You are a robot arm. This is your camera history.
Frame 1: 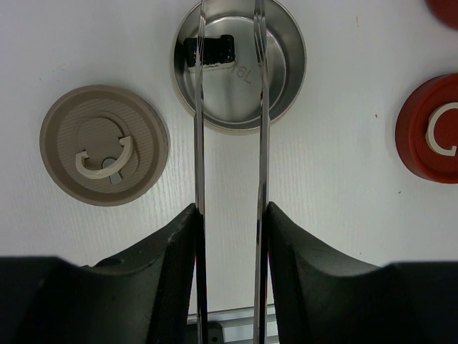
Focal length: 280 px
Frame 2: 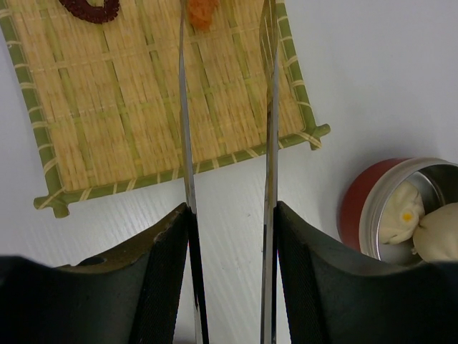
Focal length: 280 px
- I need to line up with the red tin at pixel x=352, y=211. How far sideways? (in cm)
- 10.2cm right
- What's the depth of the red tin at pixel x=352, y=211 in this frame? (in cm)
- 23.5cm
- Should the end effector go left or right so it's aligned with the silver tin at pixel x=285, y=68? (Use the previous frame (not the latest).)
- Right
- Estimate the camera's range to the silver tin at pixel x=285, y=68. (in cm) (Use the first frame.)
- 27.2cm
